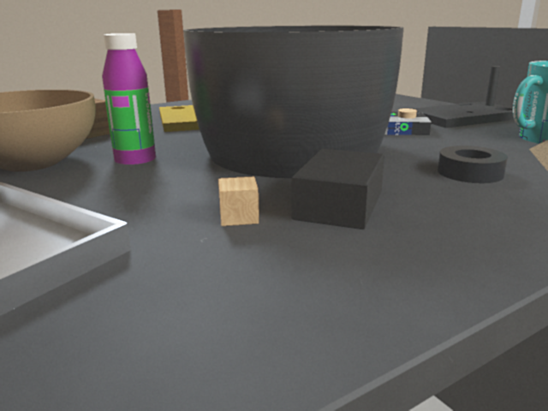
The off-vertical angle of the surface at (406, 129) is 0°.
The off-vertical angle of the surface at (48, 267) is 0°.
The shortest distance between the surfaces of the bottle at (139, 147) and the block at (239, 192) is 16.3 cm.
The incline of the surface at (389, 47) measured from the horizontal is 90°.
